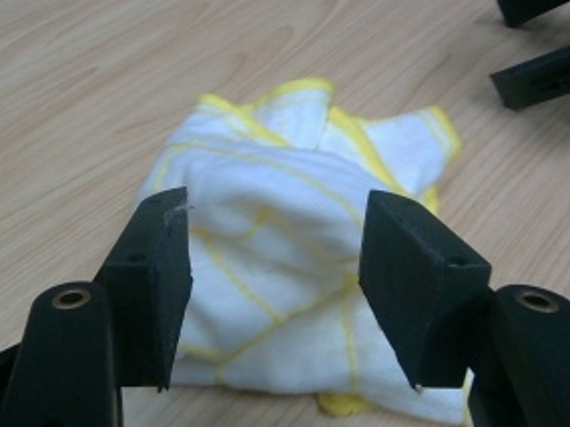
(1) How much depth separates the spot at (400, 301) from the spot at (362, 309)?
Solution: 3.0in
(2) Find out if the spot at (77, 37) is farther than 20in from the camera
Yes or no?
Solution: no
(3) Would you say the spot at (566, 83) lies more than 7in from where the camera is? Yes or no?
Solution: yes
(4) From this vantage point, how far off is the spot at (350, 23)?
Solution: 11.9in
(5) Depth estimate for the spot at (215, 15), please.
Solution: 11.9in
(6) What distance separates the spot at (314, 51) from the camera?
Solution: 11.2in
